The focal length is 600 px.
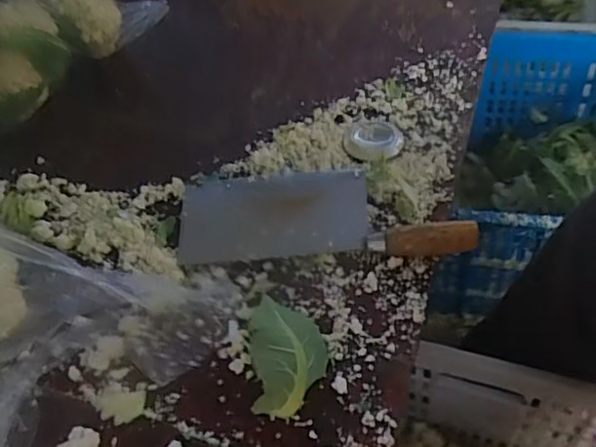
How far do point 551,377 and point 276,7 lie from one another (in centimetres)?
57.0

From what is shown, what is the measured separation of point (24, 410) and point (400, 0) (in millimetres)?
653

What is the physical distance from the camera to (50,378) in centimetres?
50.4

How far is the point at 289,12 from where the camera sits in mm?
805

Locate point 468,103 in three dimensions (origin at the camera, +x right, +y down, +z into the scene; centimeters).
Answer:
(18.9, -13.3, 66.3)

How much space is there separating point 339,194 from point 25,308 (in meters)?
0.30

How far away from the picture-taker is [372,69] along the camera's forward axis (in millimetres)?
705

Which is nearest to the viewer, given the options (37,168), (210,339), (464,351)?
(210,339)

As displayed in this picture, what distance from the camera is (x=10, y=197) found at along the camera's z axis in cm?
63.4

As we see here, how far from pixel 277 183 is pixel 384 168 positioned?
0.11m

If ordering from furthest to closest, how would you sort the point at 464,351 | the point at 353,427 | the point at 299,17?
the point at 299,17 → the point at 464,351 → the point at 353,427

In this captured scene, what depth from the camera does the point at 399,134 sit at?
640 mm

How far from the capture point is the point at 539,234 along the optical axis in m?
0.68

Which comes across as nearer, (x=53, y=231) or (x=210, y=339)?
(x=210, y=339)

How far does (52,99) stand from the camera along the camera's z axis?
2.291 feet

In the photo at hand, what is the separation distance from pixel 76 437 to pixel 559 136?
75.7 cm

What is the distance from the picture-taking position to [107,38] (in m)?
0.72

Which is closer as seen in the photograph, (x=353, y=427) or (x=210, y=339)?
(x=353, y=427)

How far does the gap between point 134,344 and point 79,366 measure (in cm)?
4.7

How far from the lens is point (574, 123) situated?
0.90 m

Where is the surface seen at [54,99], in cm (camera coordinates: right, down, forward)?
(-27.7, -14.2, 69.9)

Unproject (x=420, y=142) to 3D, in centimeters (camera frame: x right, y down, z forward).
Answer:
(13.1, -8.6, 63.7)

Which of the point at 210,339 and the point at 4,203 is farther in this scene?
the point at 4,203
